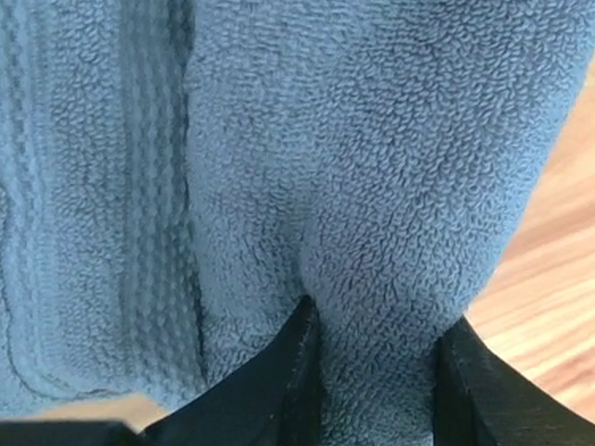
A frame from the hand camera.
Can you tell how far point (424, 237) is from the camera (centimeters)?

11.1 cm

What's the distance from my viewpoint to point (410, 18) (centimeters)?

10.7 cm

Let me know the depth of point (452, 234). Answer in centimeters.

11.1 cm

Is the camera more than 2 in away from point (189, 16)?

yes

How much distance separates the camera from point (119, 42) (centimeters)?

13.5 cm

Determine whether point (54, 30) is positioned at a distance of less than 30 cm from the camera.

yes

